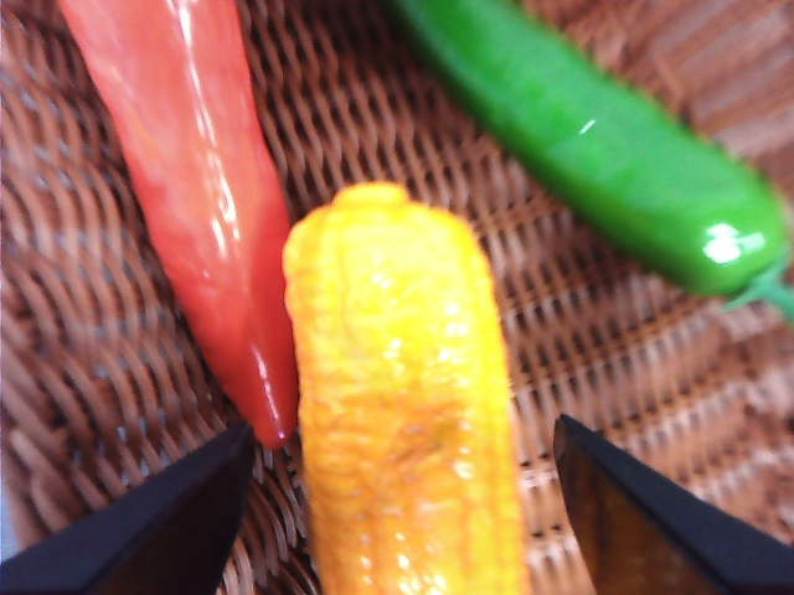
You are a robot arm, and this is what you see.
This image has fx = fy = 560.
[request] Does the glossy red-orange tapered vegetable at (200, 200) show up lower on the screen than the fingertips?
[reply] no
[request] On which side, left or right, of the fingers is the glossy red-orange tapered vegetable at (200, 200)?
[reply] left
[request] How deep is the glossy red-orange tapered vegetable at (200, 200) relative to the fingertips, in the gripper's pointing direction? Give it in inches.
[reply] 1.1
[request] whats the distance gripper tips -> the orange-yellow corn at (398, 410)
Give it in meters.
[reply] 0.014
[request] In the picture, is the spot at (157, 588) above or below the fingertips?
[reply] below
